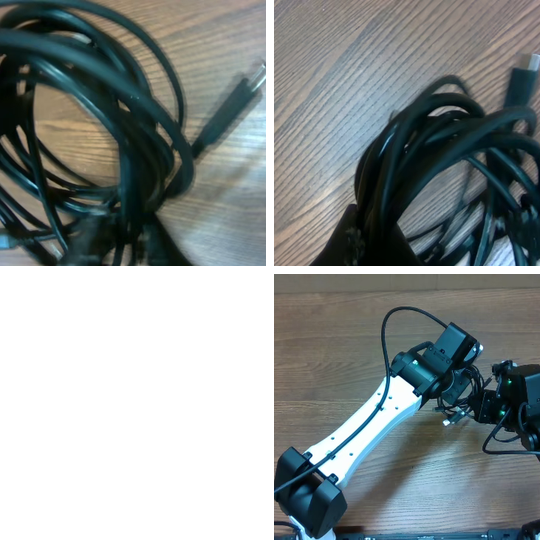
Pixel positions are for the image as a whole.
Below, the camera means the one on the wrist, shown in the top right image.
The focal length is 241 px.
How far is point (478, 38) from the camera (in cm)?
29.0
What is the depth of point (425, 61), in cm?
29.0
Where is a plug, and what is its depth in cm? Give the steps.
Pixel: (526, 72)
Edge pixels: (510, 78), (536, 84)
Size in pixels = √((536 - 510)² + (84 - 78)²) = 27 px
True size ≈ 3.1 cm
Distance from the camera = focal length × true size / size in pixels = 241 × 3.1 / 27 = 27.7 cm
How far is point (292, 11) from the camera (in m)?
0.30
